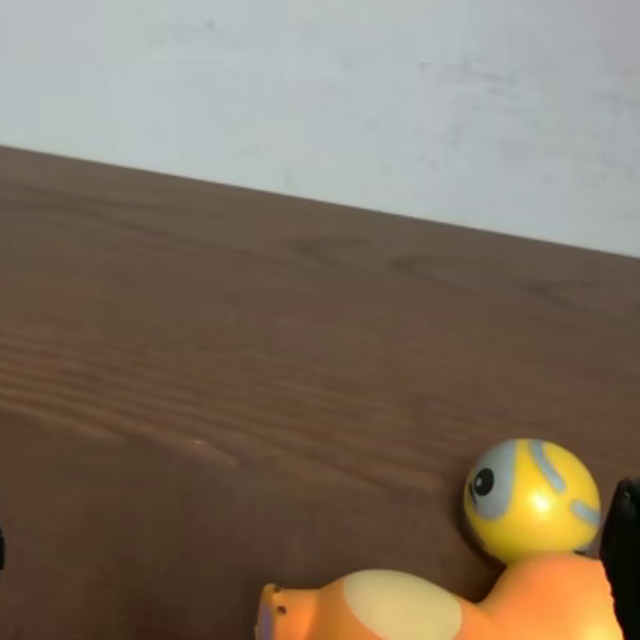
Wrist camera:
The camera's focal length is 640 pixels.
The ball at (529, 492), relative to the gripper: left side or right side?
A. left B. right
B. right
Lateral shift needed to align the end effector with the orange toy at (547, 603)?
A. left 9 centimeters B. right 9 centimeters
B. right 9 centimeters
Looking down the gripper's axis, how far ahead of the tips is the ball at (529, 492)?
A. 13 centimeters B. 9 centimeters
A. 13 centimeters
If I'm looking through this camera, how far away is the orange toy at (547, 603)?
A. 34 centimeters B. 87 centimeters C. 21 centimeters D. 54 centimeters
C. 21 centimeters
camera view, up or down, to get the fingers pointed at the orange toy at (547, 603)
A. down B. up
A. down
